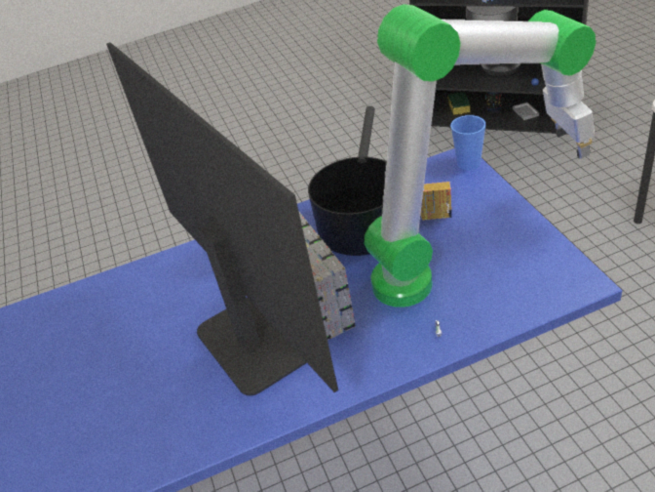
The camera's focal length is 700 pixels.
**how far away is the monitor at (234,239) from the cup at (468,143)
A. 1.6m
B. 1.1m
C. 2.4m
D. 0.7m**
D

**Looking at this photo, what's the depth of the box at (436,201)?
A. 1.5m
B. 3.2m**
A

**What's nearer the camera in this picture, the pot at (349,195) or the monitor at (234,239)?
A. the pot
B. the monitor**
B

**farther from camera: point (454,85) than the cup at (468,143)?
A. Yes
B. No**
A

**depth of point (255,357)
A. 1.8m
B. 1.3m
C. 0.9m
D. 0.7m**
B

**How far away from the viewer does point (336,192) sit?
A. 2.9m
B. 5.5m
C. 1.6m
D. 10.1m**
C

